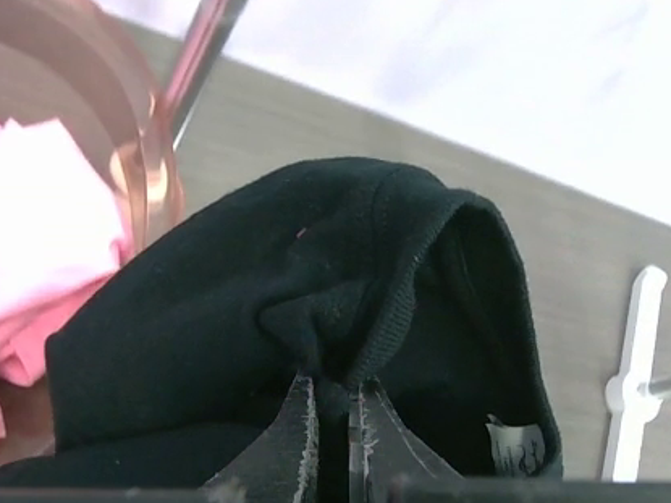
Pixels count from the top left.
Prompt: Estimate depth: the brownish basket near (x=31, y=38).
Response: Approx. 517 millimetres.

Prompt: For the surface at (x=540, y=13) and the shirt near (x=322, y=278), how much farther from the camera is the first?
Response: Approx. 471 millimetres.

Prompt: Give me the depth of the surface at (x=304, y=469).
Response: Approx. 88 millimetres.

Prompt: Which of the surface at (x=319, y=241) and the surface at (x=301, y=114) is at the front, depth-wise?
Response: The surface at (x=319, y=241).

Prompt: Looking at this photo, what's the depth of the surface at (x=99, y=240)?
Response: Approx. 425 millimetres.

Prompt: how far away is the surface at (x=107, y=180) from the camera in this shot
Response: Approx. 540 millimetres.

Prompt: the camera and the surface at (x=173, y=419) more than 80 millimetres apart? Yes or no?
Response: Yes.

